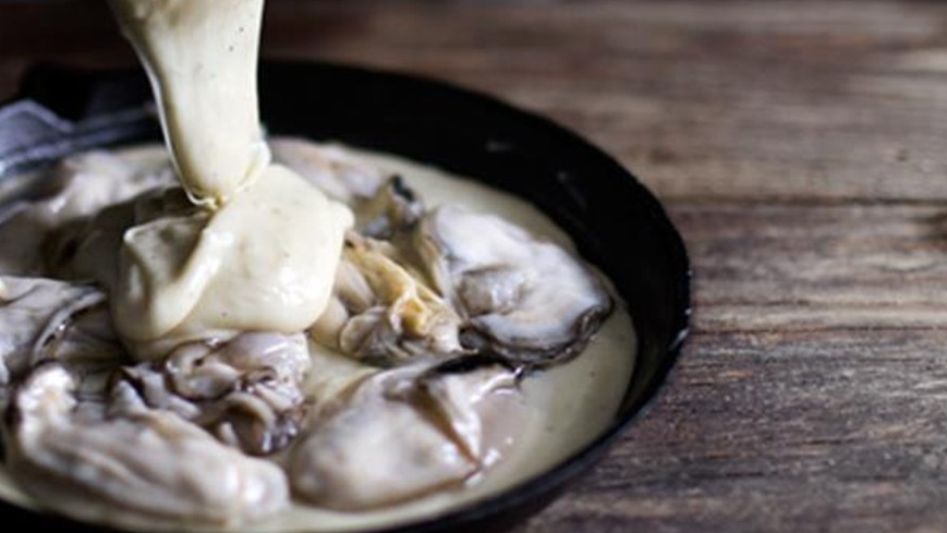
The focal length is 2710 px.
How far does the camera sit from the shucked oyster near 132,457 (millimeters)? Return JSON.
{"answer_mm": 658}
What is the longest measurement of the shucked oyster near 132,457 (millimeters)? Return JSON.
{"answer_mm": 71}
the depth at the cast iron skillet near 304,111 (millimeters)? Return JSON.
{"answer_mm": 856}
